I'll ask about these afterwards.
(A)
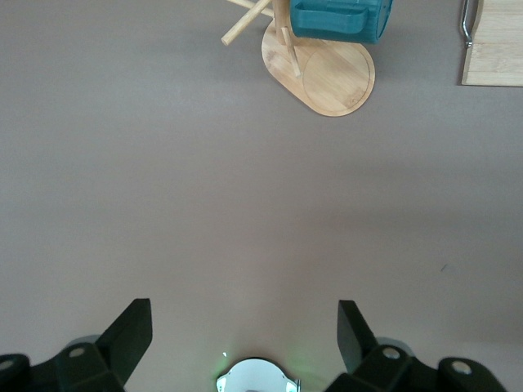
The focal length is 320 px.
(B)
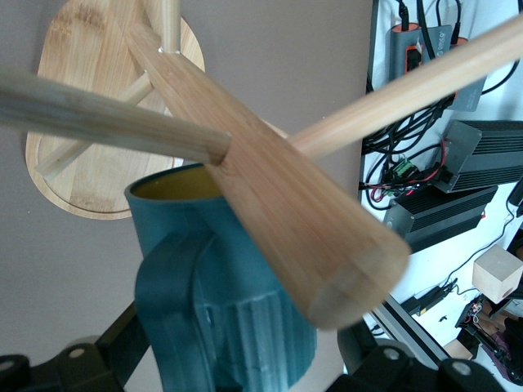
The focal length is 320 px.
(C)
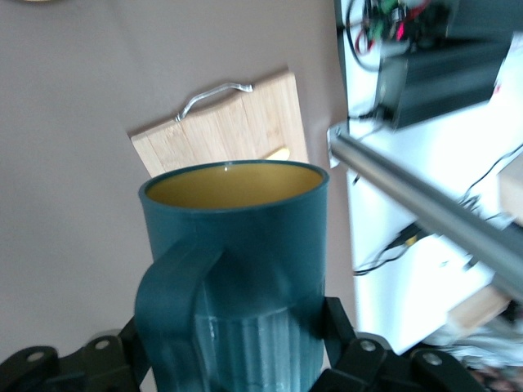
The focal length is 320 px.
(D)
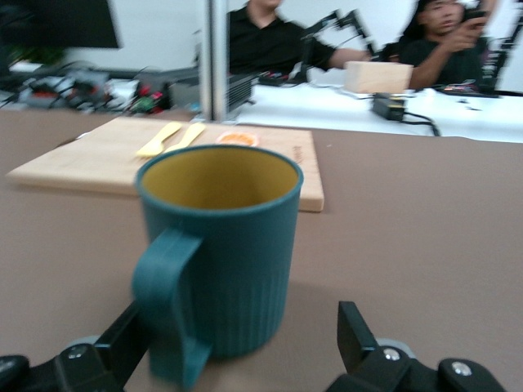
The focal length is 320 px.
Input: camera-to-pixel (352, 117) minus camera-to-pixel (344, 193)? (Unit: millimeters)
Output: 376
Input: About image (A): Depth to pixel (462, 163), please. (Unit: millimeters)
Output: 602
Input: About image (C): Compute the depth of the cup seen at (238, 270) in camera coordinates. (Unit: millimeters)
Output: 105
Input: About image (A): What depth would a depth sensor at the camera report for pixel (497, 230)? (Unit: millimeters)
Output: 628
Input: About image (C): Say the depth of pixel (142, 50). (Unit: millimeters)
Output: 363
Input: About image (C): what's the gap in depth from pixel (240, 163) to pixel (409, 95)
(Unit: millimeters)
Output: 350
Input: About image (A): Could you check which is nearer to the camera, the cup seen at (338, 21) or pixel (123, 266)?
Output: cup seen at (338, 21)
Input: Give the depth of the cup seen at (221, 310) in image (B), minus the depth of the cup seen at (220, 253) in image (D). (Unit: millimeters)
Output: -22
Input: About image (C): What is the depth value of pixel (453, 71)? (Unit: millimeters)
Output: 530
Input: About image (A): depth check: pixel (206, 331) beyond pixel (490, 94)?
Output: yes
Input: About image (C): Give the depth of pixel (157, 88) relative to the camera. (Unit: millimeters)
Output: 393
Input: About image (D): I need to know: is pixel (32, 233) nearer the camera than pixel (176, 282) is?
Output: no
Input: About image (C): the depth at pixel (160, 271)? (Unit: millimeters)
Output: 94
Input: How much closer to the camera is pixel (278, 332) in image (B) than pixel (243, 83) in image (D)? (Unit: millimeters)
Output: 661
